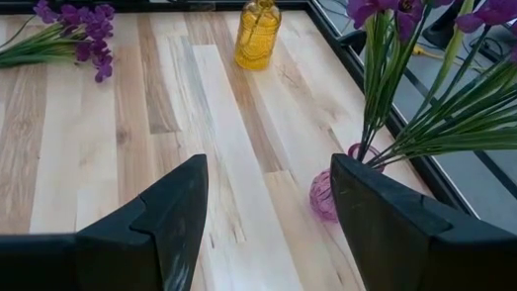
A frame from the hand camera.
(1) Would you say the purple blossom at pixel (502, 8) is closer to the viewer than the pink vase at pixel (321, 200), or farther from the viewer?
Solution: Closer.
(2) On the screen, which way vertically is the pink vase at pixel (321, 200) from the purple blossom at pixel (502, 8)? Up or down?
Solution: Down.
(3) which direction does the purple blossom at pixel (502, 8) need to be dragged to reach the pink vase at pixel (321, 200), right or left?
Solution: Left.
